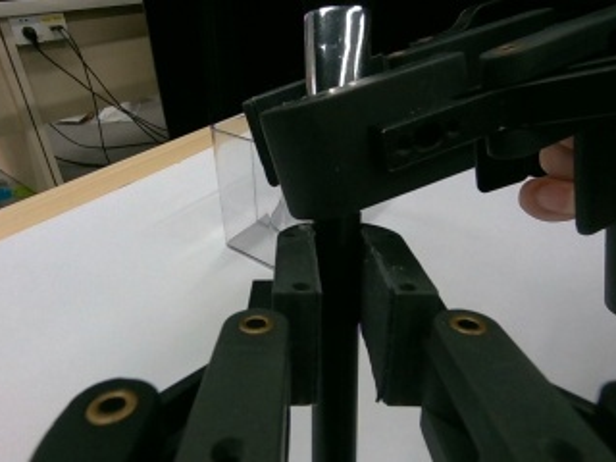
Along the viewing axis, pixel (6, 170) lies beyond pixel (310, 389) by 1.678m.
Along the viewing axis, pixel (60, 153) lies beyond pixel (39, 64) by 0.567m.
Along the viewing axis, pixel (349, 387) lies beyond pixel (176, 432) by 0.030m.
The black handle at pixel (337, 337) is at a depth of 0.092m.
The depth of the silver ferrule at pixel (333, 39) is 0.078m.
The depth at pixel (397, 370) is 0.078m.
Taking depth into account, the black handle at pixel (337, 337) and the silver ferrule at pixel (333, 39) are 0.061m apart.
